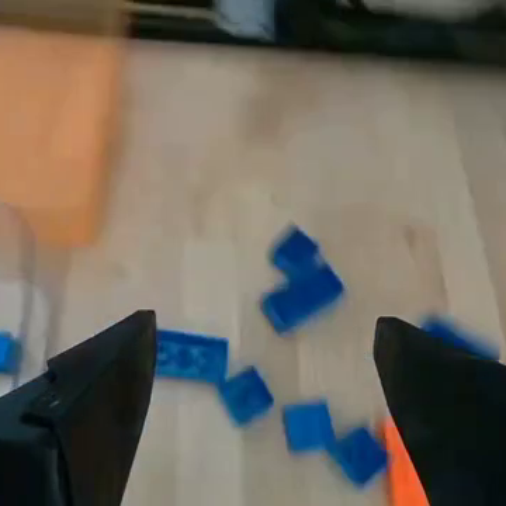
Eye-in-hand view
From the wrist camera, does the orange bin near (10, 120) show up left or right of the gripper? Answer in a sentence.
To line up with the orange bin near (10, 120), the gripper must shift left.
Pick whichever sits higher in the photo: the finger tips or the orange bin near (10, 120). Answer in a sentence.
In the photo, the orange bin near (10, 120) appears higher than the finger tips.
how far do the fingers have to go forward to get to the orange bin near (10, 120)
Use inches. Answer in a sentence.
The forward offset of the orange bin near (10, 120) from the gripper's fingertips along the approach axis is 13.3 in.
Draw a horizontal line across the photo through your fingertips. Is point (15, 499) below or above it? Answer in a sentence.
In the photo, point (15, 499) is below the fingertips.
